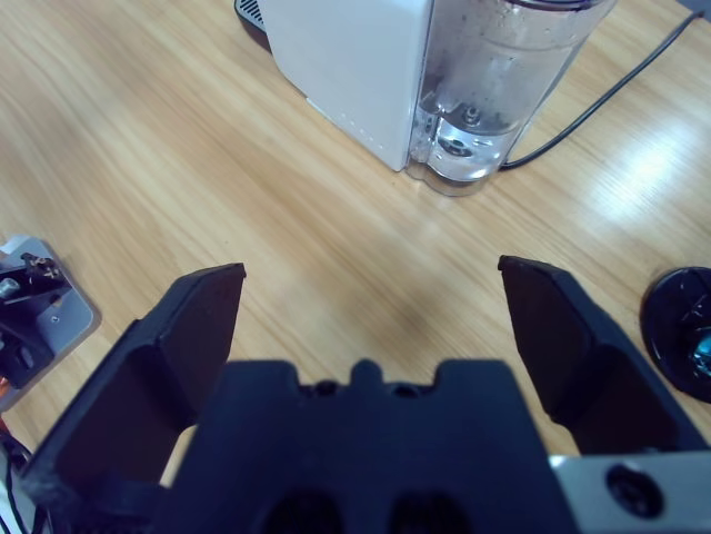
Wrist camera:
Judging by eye, the surface at (x=53, y=404) is 9.9 inches from the camera.
Relative to the camera, the surface at (x=184, y=137) sits at a depth of 12.6 inches.
Taking depth into account, the surface at (x=47, y=368) and the surface at (x=184, y=137) are 9.1 inches apart.
The depth of the surface at (x=478, y=32) is 6.4 inches.
Measured from the camera, the farther of the surface at (x=258, y=431) and the surface at (x=694, y=344) is the surface at (x=694, y=344).
